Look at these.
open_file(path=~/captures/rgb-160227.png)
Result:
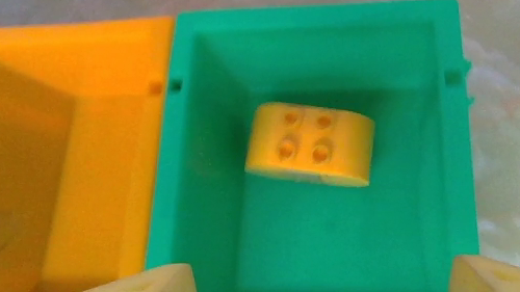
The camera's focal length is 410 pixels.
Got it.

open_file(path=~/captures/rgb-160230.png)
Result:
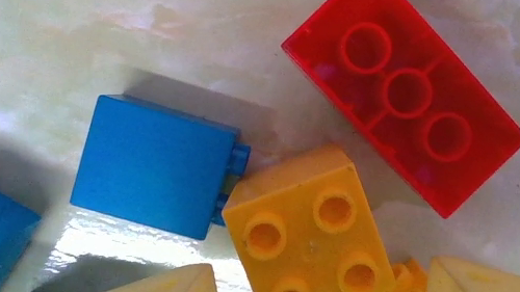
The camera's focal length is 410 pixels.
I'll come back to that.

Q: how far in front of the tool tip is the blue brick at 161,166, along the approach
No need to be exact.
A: 3 cm
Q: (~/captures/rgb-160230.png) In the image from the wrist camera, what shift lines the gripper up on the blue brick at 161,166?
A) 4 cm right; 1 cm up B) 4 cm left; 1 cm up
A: B
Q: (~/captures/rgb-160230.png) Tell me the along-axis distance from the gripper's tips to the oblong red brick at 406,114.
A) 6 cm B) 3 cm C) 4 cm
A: B
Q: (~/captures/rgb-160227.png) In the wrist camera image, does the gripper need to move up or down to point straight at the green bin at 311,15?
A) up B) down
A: A
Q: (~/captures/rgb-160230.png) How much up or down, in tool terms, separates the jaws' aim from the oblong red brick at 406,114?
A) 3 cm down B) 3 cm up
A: B
